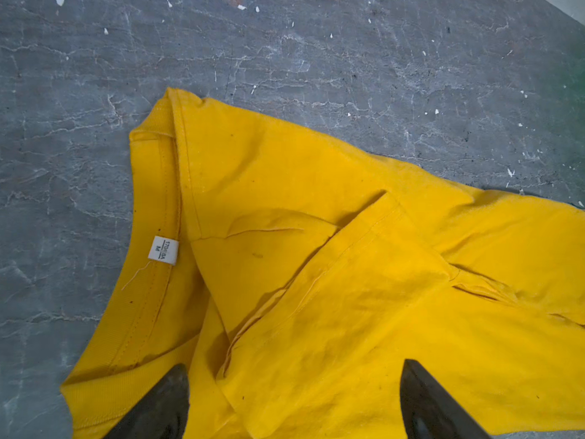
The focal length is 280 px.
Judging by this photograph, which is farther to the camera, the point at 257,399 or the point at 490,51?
the point at 490,51

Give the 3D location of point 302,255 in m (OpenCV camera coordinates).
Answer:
(0.007, 0.024, 0.201)

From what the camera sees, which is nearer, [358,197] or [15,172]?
[15,172]

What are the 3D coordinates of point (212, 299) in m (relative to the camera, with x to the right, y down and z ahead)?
(-0.050, 0.047, 0.178)

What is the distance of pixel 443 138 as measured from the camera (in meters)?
0.288

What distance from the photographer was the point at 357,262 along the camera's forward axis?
0.699 ft

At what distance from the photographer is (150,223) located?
18.1 cm

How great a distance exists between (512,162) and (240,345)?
0.343 meters

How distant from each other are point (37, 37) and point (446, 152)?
340 mm

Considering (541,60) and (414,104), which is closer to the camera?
(414,104)

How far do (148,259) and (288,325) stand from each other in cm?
9.7

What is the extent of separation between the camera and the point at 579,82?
417 mm

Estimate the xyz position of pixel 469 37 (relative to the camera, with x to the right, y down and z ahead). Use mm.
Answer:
(219, -211, 348)

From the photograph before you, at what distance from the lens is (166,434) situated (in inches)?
3.26

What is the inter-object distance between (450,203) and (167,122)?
246 millimetres

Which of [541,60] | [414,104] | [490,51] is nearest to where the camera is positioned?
[414,104]

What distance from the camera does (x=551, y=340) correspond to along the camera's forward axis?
27.1 centimetres

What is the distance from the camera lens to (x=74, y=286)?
0.161 m

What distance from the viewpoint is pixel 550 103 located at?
0.376 meters

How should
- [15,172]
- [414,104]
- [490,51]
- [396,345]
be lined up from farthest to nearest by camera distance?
[490,51] > [414,104] > [396,345] > [15,172]

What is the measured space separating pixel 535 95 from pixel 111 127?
1.585 feet

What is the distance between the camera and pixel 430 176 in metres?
0.260

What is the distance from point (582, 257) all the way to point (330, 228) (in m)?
0.316
